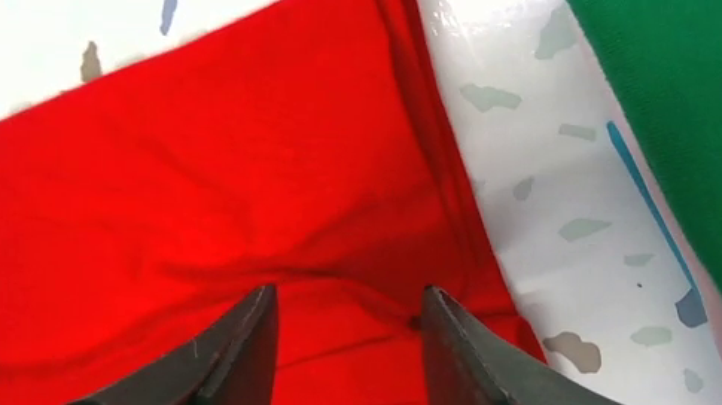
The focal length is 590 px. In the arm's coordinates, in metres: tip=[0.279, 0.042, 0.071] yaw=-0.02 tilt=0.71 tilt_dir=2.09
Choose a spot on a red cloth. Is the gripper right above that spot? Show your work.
Red cloth: pixel (45, 253)
Spot straight below the gripper: (417, 238)
Gap right in the image ~ -0.179 m
Gap up in the image ~ -0.030 m
Image right, in the arm's axes = (cos(yaw), sin(yaw)) = (cos(-0.02), sin(-0.02)) = (1.000, -0.020)
Image up, in the arm's axes = (-sin(yaw), cos(yaw)) = (0.020, 1.000)
Move = gap right * image right + gap up * image up = -0.179 * (1.000, -0.020) + (-0.030) * (0.020, 1.000) = (-0.180, -0.026) m
Goal = tip + move = (0.279, 0.042) + (-0.180, -0.026) = (0.099, 0.016) m
Distance to move = sqrt((-0.180)**2 + (-0.026)**2) = 0.182 m
Lined up (within 0.02 m)? 0.182 >= 0.02, so no
